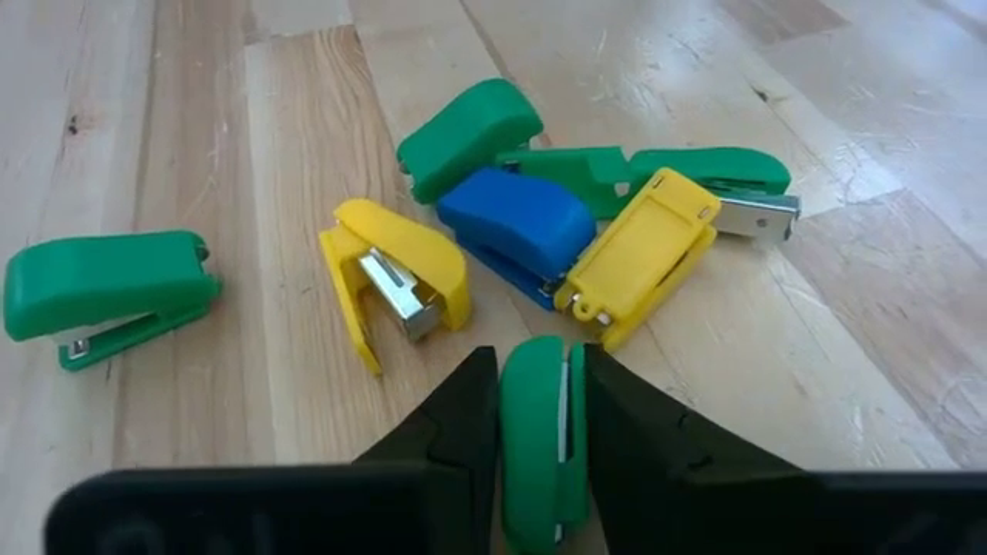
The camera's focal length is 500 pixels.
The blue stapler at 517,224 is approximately 2.5 cm in width.
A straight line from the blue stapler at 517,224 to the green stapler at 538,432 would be 4.6 cm long.
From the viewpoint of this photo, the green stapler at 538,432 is 8.7 cm away.
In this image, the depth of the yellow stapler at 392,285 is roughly 11.2 cm.
